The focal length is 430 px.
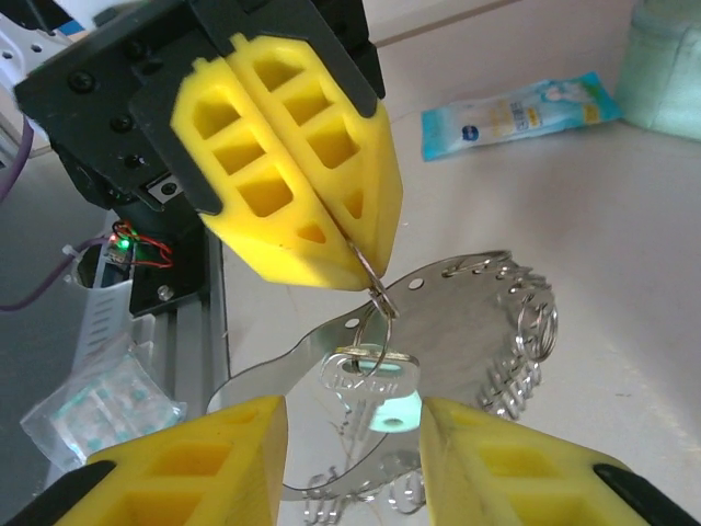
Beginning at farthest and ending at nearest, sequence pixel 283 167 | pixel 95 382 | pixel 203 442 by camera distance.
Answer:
pixel 95 382 > pixel 283 167 > pixel 203 442

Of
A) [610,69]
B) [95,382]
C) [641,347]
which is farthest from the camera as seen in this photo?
[610,69]

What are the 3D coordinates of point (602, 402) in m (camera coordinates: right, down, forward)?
(0.143, 0.078, 0.239)

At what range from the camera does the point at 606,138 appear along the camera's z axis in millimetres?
382

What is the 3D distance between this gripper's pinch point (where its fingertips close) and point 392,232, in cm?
4.3

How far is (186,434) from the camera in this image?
2.87 inches

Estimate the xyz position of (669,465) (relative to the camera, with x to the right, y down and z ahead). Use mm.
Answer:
(161, 101, 214)

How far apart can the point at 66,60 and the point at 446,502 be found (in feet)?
0.434

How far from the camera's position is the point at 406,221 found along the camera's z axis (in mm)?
371

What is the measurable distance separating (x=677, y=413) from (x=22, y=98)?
310 millimetres

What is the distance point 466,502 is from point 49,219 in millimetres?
582

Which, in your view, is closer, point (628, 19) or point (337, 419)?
point (337, 419)

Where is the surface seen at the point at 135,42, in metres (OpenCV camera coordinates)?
(-0.055, -0.057, 0.109)

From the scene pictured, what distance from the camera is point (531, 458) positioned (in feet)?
0.231

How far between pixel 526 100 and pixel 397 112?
139 millimetres

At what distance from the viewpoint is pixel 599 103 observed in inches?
15.39

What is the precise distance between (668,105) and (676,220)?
4.30 inches

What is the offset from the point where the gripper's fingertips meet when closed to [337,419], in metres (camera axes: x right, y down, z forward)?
(-0.008, 0.064, 0.173)

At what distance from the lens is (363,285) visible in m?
0.100

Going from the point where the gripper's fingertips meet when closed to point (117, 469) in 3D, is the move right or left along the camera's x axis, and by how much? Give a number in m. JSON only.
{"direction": "left", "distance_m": 0.035}

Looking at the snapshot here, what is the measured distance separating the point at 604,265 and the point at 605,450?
0.422 ft

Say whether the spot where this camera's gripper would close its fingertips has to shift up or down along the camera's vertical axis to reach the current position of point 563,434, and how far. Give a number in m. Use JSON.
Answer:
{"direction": "down", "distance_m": 0.060}

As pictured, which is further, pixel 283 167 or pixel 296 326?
pixel 296 326

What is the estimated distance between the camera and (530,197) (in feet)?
1.165

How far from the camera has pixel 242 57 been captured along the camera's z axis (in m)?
0.104

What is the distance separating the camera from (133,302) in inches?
14.48

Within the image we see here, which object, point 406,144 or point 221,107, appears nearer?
point 221,107
